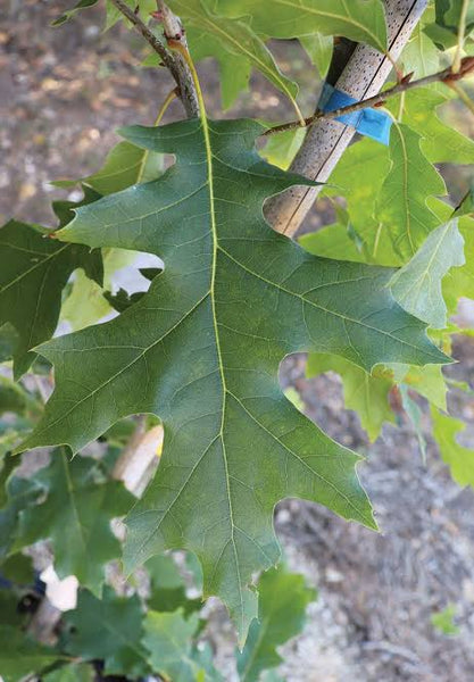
What size is the blue tape on branch @ (357, 118) along its longest edge? Round it.
Answer:
3cm.
To pick up the large green leaf @ (219, 355), how wide is it across?
A: 18cm
B: 12cm
Answer:
B
How far from the camera would you say the blue tape on branch @ (357, 118) is?
A: 29cm
B: 41cm
Answer:
B
Checking: how far is the large green leaf @ (219, 355) from the blue tape on branch @ (357, 118)?
A: 44cm
B: 10cm
C: 5cm
D: 21cm
Answer:
B
